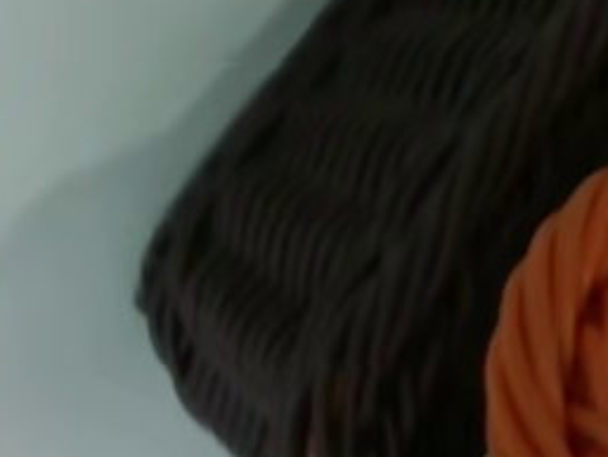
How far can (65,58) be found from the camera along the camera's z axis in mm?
265

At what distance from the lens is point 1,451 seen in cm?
29.4

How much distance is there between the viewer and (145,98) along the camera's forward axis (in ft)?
0.92

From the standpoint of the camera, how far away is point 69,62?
0.874ft

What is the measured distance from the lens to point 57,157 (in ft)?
0.89

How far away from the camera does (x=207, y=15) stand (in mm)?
281
